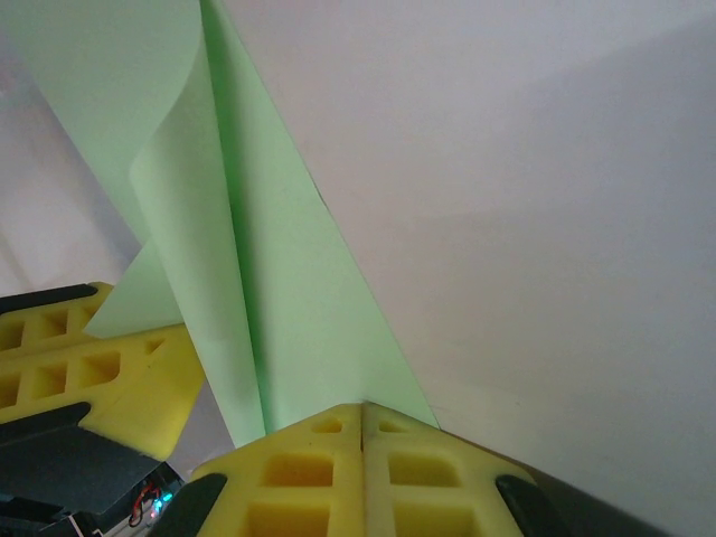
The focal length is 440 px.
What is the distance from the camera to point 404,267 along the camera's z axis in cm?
6.7

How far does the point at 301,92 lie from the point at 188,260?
0.137ft

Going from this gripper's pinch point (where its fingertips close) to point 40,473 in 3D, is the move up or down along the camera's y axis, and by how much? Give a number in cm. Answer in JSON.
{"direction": "down", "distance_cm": 1.9}

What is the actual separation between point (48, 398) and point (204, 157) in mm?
79

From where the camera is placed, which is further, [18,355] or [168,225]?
[18,355]

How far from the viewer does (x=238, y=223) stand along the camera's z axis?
9.6 centimetres

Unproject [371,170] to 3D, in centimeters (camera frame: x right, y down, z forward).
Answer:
(0.2, -1.4, 6.3)

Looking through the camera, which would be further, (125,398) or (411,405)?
(125,398)

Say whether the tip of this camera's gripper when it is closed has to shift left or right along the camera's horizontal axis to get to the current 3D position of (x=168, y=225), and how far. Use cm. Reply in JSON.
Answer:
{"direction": "left", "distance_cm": 3.7}

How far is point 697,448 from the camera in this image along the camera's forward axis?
47 mm

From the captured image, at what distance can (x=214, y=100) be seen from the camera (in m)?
0.082

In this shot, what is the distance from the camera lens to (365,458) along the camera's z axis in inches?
2.72

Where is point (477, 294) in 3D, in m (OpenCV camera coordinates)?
(0.016, 0.004, 0.059)

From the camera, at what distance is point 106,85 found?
11.7 centimetres

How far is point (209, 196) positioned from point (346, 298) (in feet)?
0.106

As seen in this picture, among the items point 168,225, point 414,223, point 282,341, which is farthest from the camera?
point 282,341

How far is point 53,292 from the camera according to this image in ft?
0.447

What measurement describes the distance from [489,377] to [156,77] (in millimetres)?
92

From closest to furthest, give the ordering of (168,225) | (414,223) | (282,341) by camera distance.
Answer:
(414,223) → (168,225) → (282,341)

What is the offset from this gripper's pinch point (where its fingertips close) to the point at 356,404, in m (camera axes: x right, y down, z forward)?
(-0.001, -0.004, 0.001)

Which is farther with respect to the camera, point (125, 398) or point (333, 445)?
point (125, 398)

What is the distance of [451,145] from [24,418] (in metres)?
0.118

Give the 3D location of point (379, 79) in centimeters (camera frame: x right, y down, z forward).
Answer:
(0.3, -2.4, 5.5)

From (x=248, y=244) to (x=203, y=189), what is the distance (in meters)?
0.019

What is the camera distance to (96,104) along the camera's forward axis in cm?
12.8

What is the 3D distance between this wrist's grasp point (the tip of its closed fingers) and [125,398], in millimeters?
64

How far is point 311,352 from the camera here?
0.099m
